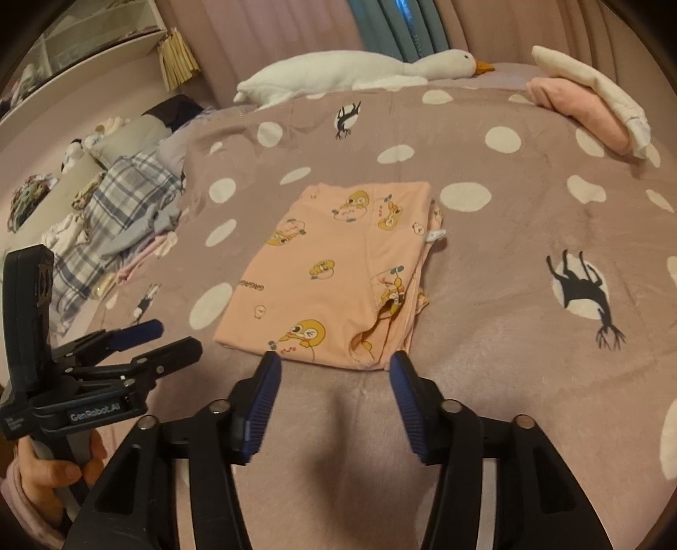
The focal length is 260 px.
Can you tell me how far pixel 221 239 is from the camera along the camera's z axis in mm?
407

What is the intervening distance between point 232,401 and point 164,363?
0.085 m

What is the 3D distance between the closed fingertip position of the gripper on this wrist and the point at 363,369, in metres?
0.050

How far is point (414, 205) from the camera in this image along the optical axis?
23.1cm

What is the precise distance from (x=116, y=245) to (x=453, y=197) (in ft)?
2.336

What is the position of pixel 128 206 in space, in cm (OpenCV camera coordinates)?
(-73.1, -29.3, 66.1)

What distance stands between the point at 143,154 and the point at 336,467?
130.1 cm

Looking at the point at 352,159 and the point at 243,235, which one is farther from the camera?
the point at 352,159

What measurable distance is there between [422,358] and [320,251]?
5.50 inches

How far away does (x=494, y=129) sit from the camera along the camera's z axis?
331 mm

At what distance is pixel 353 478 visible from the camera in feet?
0.424

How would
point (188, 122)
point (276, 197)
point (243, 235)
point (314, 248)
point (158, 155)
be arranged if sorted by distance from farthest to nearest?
point (188, 122)
point (158, 155)
point (276, 197)
point (243, 235)
point (314, 248)

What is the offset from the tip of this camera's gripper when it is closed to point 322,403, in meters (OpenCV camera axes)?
(-0.012, 0.042, 0.040)

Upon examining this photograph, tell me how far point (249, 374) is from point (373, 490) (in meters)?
0.136

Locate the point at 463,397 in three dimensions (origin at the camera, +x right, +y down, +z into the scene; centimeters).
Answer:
(7.8, 6.7, 14.0)

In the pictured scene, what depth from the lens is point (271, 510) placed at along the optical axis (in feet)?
0.403

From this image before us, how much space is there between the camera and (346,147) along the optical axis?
18.47 inches

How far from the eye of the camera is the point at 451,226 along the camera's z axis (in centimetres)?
24.4

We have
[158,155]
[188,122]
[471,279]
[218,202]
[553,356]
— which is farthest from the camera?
[188,122]

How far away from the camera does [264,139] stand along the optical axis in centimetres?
53.2

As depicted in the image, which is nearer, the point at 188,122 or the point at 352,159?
the point at 352,159

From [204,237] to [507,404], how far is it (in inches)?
19.86

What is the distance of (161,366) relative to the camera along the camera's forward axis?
0.419ft

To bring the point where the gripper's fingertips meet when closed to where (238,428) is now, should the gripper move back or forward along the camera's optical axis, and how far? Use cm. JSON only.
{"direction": "back", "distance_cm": 6.0}

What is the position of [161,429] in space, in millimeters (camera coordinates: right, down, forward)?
(-59, 47, 63)

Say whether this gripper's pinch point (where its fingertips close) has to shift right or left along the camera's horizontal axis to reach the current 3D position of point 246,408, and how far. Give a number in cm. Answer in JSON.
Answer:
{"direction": "left", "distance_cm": 3.1}

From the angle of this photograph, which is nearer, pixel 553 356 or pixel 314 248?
pixel 553 356
